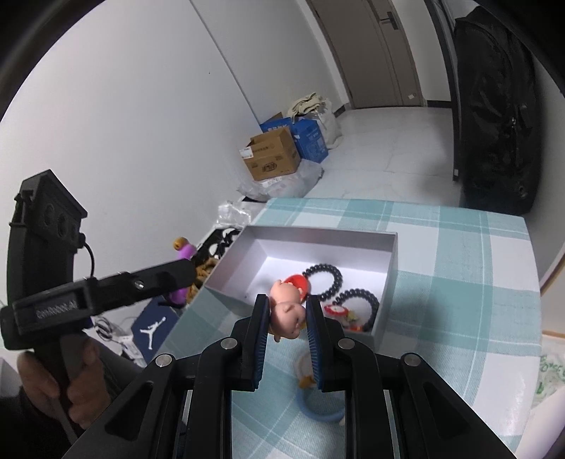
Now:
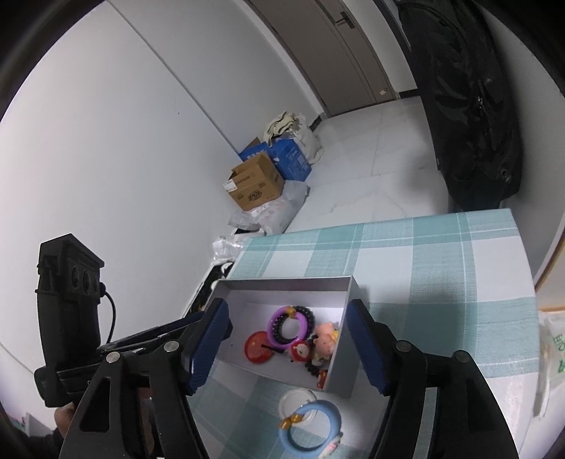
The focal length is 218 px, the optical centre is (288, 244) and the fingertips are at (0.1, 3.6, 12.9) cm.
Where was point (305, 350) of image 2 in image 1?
[336, 307]
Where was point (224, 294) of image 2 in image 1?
[249, 243]
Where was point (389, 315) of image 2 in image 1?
[415, 283]
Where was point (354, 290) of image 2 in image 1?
[395, 251]
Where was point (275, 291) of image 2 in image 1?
[306, 244]
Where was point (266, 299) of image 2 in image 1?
[292, 253]
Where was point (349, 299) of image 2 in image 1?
[391, 258]
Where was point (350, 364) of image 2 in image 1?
[384, 318]
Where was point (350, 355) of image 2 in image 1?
[386, 309]
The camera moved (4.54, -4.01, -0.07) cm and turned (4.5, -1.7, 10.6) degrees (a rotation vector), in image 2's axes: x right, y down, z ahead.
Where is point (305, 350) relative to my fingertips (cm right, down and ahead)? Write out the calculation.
Same point in image 1: (336, 307)
Lens distortion: small
Corrected for the turn = (336, 307) rotated by (-4.5, 1.7, -10.6) degrees = (357, 316)
Shift in x = 357 − 305 = 52 px
Pixels from centre = 357 − 288 = 69 px
Depth = (focal length × move right − pixels from centre × move ahead) ÷ shift = (218 × 4.54 − 69 × (-0.07)) ÷ 52 = (989.72 − (-4.83)) ÷ 52 = 994.55 ÷ 52 = 19.1 cm
Right of the camera ≈ 1.7 cm
Down from the camera ≈ 10.1 cm
Offset = (right, down, depth) − fingertips = (1.7, 10.1, 19.1) − (0.1, 3.6, 12.9) = (1.6, 6.5, 6.2) cm
Between the fingers? no
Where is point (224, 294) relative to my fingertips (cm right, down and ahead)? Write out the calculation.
Same point in image 1: (249, 243)
Lens distortion: too large to triangulate
Estimated depth ≈ 28.1 cm
Right of the camera ≈ -8.6 cm
Down from the camera ≈ 6.8 cm
Offset = (right, down, depth) − fingertips = (-8.6, 6.8, 28.1) − (0.1, 3.6, 12.9) = (-8.7, 3.2, 15.2) cm
Between the fingers? no
